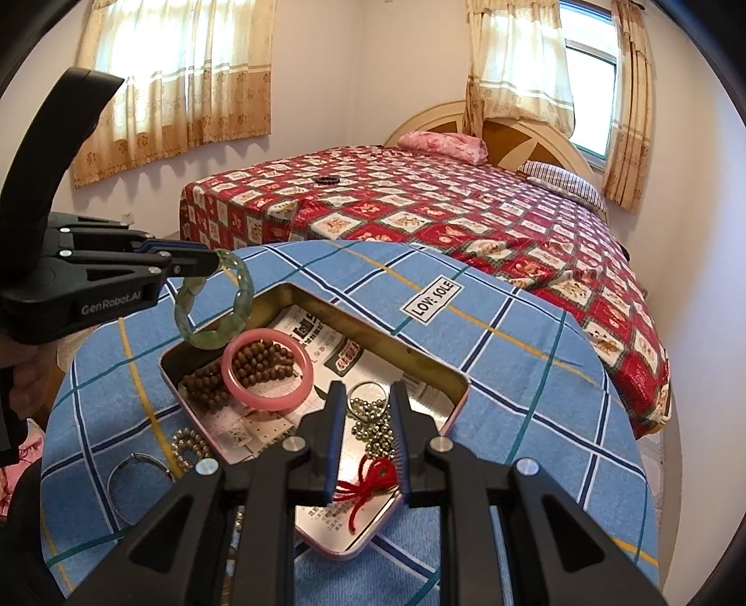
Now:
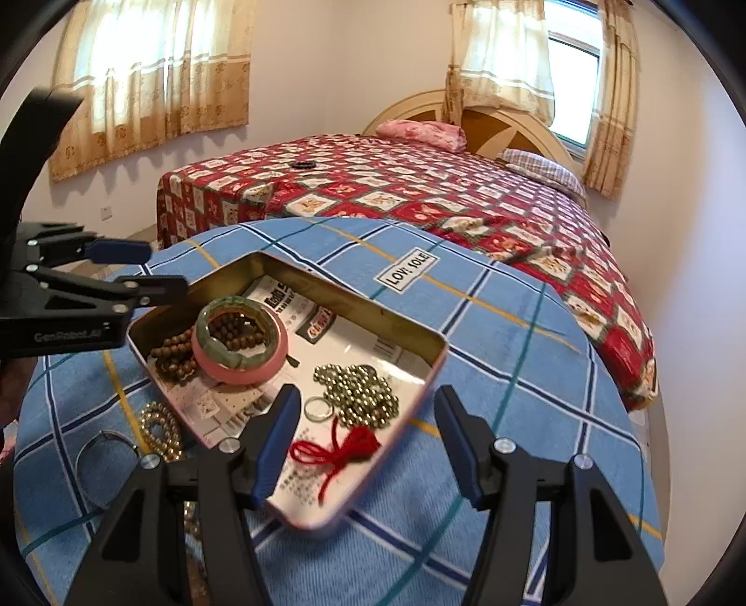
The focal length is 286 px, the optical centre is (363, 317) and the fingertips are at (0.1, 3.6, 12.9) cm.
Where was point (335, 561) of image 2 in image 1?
[357, 580]
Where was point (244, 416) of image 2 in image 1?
[274, 445]
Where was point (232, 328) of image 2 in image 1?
[262, 358]
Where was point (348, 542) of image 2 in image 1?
[370, 563]
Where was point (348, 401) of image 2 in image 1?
[375, 436]
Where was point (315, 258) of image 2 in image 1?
[342, 286]
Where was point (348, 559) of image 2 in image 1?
[368, 578]
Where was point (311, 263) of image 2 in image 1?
[338, 291]
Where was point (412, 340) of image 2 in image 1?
[435, 375]
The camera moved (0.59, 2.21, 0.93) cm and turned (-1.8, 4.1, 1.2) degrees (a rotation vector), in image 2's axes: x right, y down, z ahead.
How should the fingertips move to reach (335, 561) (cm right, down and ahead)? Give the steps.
Same point in image 1: (357, 580)
Lens distortion: too large to triangulate
Depth by eye: about 11.2 cm
Right of the camera: about -1.5 cm
Down from the camera: about 13.2 cm
From the fingertips = (right, down, depth) - fingertips = (-1.5, 13.2, 11.2) - (0.1, 3.6, 12.9) = (-1.6, 9.6, -1.7) cm
Between the fingers? no
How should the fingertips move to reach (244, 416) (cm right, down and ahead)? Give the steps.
Same point in image 1: (274, 445)
Lens distortion: too large to triangulate
Depth by eye: about 17.6 cm
Right of the camera: about -8.2 cm
Down from the camera: about 6.8 cm
From the fingertips = (right, down, depth) - fingertips = (-8.2, 6.8, 17.6) - (0.1, 3.6, 12.9) = (-8.3, 3.2, 4.7) cm
Between the fingers? no
